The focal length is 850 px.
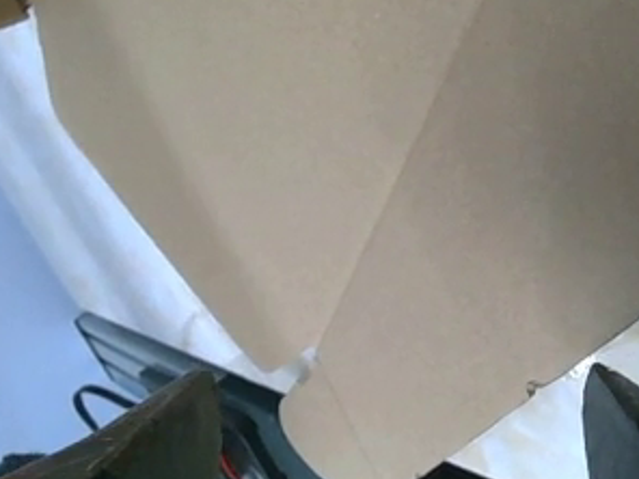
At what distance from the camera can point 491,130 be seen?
160mm

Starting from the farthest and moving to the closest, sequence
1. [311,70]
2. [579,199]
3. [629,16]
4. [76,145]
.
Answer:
[76,145], [311,70], [579,199], [629,16]

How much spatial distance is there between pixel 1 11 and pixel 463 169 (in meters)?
0.25

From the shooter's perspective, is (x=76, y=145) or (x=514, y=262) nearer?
(x=514, y=262)

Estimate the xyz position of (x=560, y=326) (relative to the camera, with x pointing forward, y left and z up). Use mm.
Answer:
(176, -51, -19)

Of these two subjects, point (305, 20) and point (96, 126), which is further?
point (96, 126)

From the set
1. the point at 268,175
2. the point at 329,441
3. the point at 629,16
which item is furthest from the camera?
the point at 329,441

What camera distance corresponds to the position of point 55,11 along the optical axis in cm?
34.9

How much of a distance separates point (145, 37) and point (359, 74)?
0.388 feet

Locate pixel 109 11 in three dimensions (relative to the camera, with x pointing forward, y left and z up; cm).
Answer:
(29.8, 7.0, 7.7)

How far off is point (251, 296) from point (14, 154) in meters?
0.34

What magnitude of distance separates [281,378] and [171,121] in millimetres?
130

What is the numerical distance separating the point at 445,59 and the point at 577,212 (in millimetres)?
38

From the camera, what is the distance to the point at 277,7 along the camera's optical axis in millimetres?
202

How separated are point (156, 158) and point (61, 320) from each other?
1.661 feet

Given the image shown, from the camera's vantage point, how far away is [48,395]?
80.9 cm

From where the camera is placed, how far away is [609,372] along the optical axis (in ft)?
0.44

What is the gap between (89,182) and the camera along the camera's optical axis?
18.29 inches

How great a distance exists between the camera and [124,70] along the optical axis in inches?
12.60

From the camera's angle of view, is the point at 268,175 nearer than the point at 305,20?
No

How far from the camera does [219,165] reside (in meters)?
0.29

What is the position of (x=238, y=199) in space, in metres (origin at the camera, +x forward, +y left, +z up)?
(0.294, 0.027, 0.013)

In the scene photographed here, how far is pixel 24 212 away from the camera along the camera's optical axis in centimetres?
73.5
